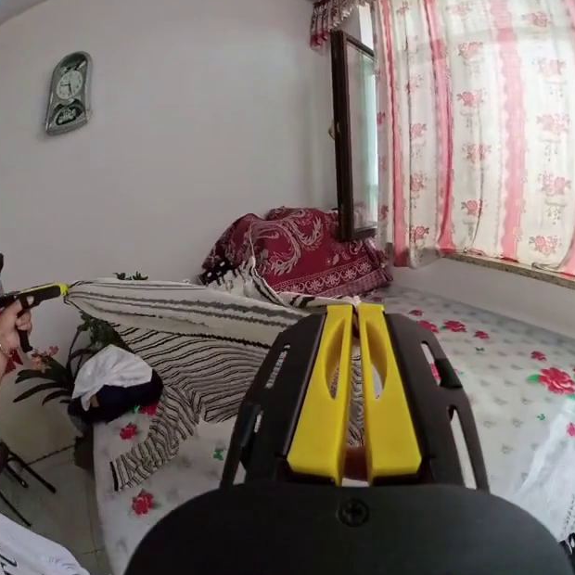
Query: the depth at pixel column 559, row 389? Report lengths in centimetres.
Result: 79.7 cm
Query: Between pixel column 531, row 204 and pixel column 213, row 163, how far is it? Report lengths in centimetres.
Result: 237.0 cm
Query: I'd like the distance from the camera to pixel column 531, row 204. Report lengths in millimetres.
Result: 1183 mm
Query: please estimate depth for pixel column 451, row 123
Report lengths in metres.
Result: 1.461 m
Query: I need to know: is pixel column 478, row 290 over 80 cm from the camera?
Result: yes
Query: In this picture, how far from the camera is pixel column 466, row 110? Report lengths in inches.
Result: 52.7 in
